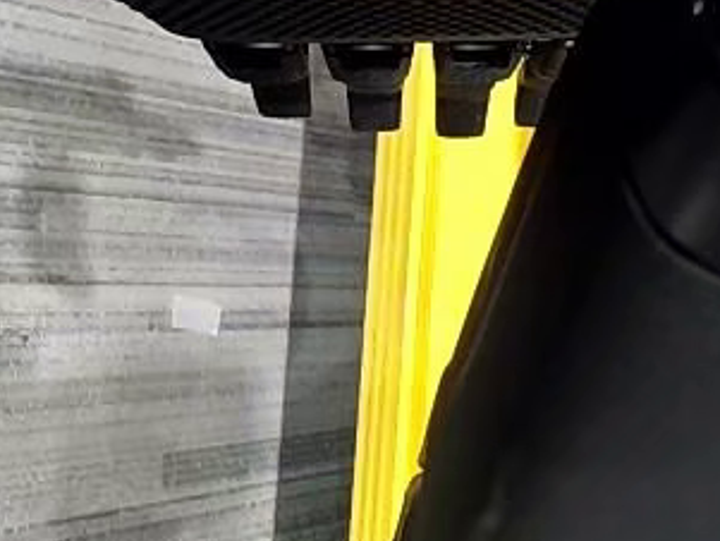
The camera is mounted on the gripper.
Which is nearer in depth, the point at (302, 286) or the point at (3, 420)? The point at (3, 420), it seems.
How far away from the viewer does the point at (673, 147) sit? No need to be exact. Around 5 cm.
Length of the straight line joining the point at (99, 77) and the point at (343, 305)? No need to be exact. The distance is about 28 cm.
